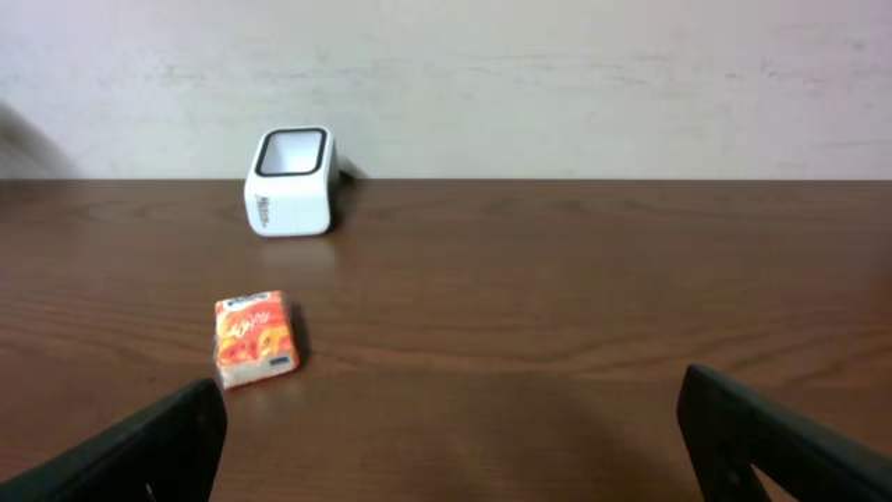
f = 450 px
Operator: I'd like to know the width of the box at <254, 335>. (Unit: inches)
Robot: About 2.0 inches across.
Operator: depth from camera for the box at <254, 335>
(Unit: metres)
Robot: Depth: 0.316 metres.
